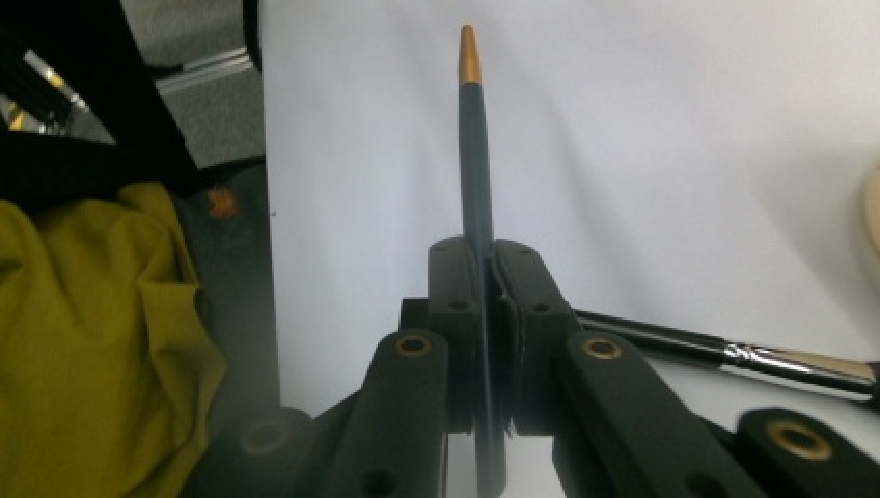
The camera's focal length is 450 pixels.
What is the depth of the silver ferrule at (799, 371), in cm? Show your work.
Actual size ≈ 1.2 cm
Edge pixels: (796, 386), (803, 353)
Size in the image = √((803 - 796)² + (386 - 353)²) = 34 px
Distance from the camera = focal length · actual size / size in the image = 450 · 1.2 / 34 = 15.9 cm
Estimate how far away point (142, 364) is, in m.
0.249
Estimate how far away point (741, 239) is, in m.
0.194
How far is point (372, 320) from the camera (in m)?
0.197
